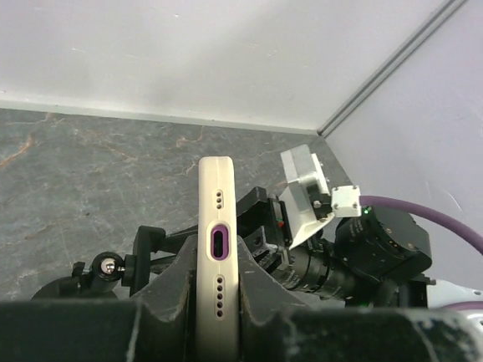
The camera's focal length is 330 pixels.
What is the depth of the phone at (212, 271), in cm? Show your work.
Physical span ~ 1.2 cm
Opposite edges: (196, 271), (237, 271)
Span in pixels = 237 - 196 = 41 px
Depth = focal length * physical span / span in pixels = 330 * 1.2 / 41 = 9.7 cm
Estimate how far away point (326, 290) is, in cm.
30.6
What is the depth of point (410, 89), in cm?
80.2
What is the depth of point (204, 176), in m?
0.108
